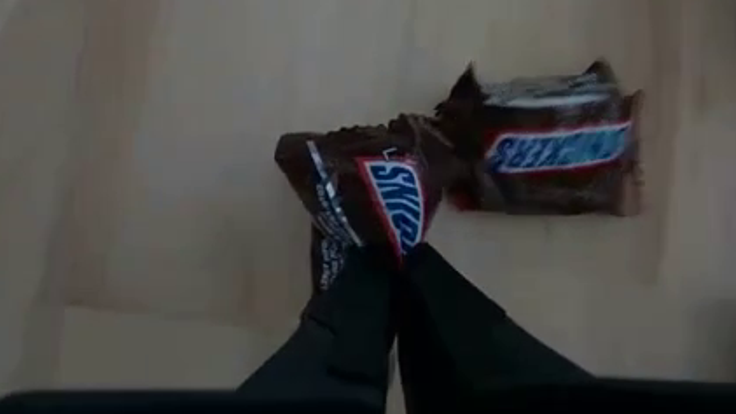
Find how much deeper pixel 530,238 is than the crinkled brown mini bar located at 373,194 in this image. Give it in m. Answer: 0.033 m
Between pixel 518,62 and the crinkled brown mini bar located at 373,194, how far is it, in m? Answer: 0.060 m
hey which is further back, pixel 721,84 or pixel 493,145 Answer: Pixel 721,84
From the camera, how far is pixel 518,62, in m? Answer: 0.138 m
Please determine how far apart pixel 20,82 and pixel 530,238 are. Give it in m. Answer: 0.122 m
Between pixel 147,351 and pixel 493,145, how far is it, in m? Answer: 0.085 m
